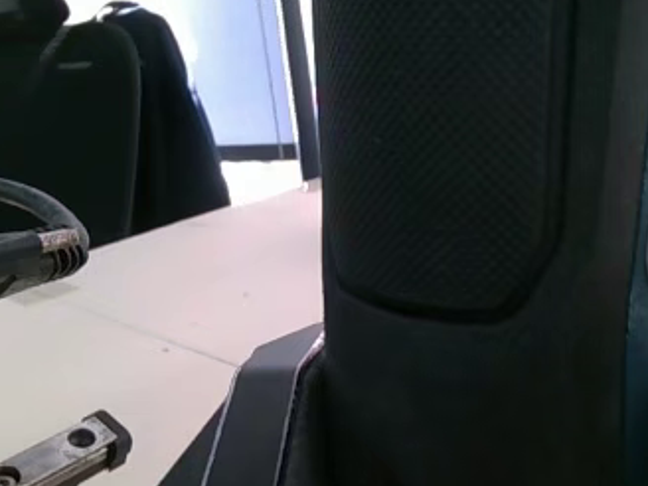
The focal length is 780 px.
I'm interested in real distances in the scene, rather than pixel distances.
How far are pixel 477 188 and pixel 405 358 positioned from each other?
17 mm

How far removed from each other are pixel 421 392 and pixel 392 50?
0.098ft

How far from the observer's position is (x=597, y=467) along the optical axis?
6.8cm

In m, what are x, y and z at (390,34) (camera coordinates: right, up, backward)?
(0.006, 0.017, -0.065)

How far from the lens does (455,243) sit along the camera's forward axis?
6.5 cm

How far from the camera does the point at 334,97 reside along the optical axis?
70 mm

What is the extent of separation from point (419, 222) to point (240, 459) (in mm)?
26

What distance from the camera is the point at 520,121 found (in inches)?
2.41

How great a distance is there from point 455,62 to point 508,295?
0.020 metres

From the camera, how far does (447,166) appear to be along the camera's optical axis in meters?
0.064

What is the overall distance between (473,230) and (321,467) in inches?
1.19

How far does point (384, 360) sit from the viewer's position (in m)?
0.071

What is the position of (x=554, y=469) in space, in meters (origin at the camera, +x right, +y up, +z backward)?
(0.021, -0.021, -0.068)

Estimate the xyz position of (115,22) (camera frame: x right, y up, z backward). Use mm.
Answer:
(-255, 270, -1016)

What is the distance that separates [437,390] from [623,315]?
18 millimetres

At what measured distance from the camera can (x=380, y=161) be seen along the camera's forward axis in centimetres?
6.8

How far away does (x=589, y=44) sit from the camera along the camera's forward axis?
0.194 feet

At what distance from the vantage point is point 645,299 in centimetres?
6.6
